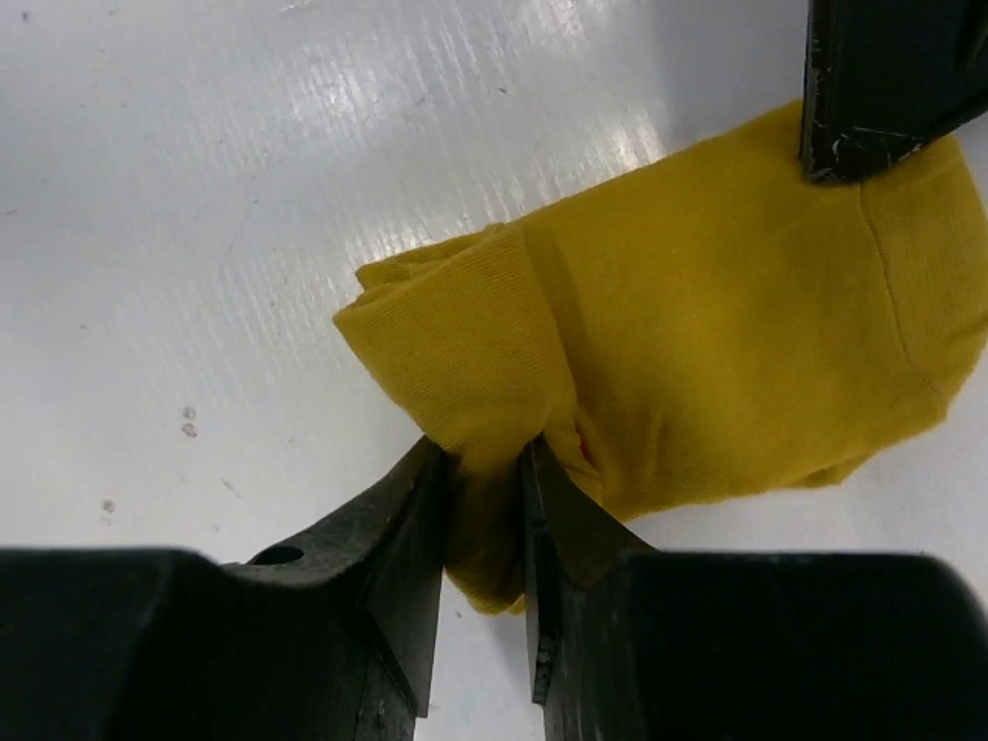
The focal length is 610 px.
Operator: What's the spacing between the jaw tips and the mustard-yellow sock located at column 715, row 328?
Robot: Close to 6.1 cm.
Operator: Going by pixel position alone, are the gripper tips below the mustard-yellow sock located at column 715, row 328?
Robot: Yes.
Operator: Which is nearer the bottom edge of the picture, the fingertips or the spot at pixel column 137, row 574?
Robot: The spot at pixel column 137, row 574 is closer to the bottom edge than the fingertips.
